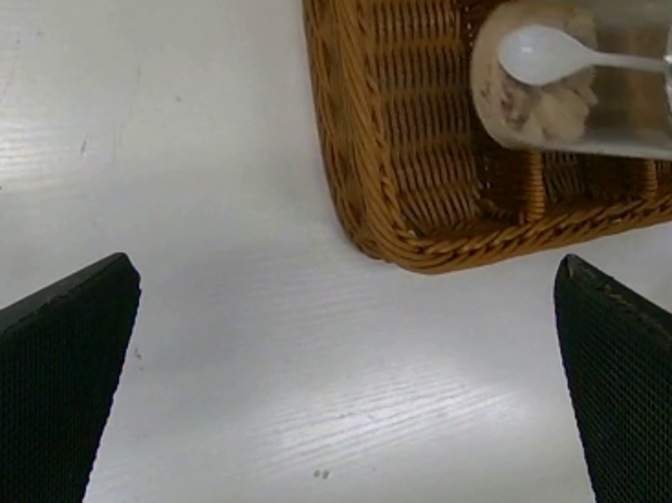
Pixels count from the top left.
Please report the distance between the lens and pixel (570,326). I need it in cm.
13.4 centimetres
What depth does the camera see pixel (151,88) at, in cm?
34.7 centimetres
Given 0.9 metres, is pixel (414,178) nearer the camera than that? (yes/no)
yes
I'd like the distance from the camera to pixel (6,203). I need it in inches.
12.7 inches
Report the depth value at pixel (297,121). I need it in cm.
38.1 centimetres
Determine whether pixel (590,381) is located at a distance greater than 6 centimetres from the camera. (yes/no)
yes
